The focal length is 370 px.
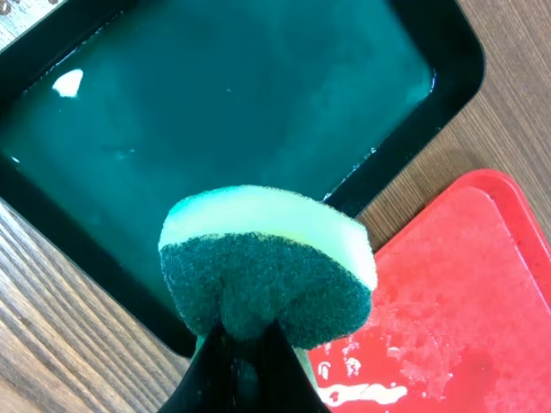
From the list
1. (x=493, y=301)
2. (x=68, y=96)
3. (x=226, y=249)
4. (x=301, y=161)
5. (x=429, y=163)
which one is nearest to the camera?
(x=226, y=249)

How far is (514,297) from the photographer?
337 millimetres

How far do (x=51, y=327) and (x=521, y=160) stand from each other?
1.241 feet

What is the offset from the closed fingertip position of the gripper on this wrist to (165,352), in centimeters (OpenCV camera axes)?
(-6.4, 6.2, 14.5)

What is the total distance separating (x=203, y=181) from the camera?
234 millimetres

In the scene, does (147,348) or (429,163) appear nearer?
(147,348)

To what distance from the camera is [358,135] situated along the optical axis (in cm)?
26.8

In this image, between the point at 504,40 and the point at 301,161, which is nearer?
the point at 301,161

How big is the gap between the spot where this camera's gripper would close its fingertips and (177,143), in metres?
0.16

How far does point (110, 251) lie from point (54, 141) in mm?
71

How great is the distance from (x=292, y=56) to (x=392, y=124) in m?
0.09

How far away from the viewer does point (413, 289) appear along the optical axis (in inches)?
11.81

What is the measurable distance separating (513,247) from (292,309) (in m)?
0.31

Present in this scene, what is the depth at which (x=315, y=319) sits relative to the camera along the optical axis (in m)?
0.09

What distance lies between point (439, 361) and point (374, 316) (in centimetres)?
7.9

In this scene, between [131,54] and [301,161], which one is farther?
[301,161]

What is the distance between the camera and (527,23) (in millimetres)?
316

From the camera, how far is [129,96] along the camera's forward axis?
0.702ft

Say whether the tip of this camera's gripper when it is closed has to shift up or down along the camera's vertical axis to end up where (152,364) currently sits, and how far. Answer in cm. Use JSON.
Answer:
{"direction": "down", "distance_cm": 6.9}

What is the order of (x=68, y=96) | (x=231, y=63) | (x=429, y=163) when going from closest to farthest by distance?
(x=68, y=96) < (x=231, y=63) < (x=429, y=163)

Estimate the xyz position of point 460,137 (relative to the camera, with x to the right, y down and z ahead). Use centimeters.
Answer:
(14.5, -5.5, 30.4)

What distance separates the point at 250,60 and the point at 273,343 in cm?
20.0

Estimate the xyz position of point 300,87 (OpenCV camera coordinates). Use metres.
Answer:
(0.016, -0.079, 0.250)

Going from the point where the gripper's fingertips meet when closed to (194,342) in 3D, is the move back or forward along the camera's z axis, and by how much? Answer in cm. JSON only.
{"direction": "forward", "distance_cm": 12.8}

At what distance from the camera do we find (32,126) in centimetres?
19.8

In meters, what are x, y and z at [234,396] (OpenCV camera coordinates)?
(-0.009, 0.041, 0.079)

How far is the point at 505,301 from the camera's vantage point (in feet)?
1.10
